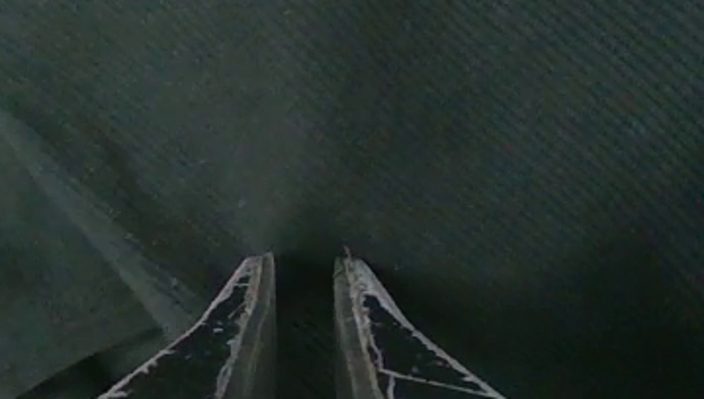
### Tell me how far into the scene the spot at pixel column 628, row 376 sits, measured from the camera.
Approximately 5.5 inches.

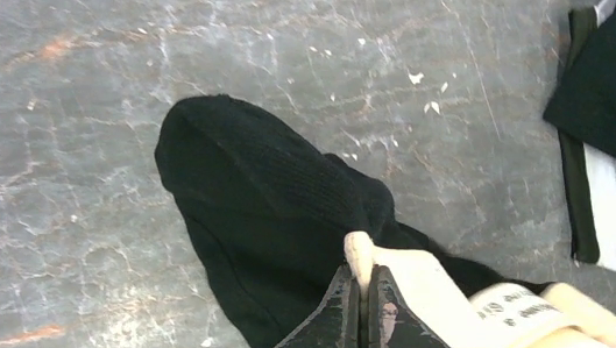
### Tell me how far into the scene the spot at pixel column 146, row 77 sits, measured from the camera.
Approximately 13.2 inches.

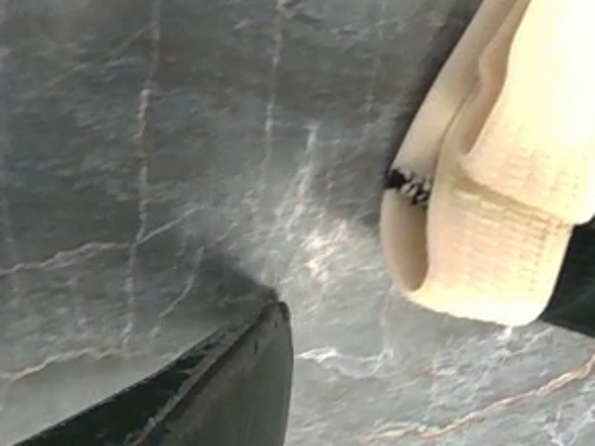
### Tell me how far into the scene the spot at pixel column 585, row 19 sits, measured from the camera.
Approximately 5.3 inches.

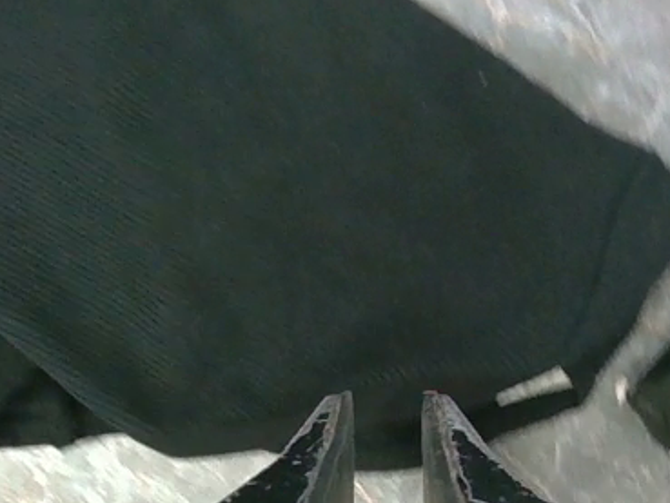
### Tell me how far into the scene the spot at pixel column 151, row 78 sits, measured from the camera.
Approximately 8.2 inches.

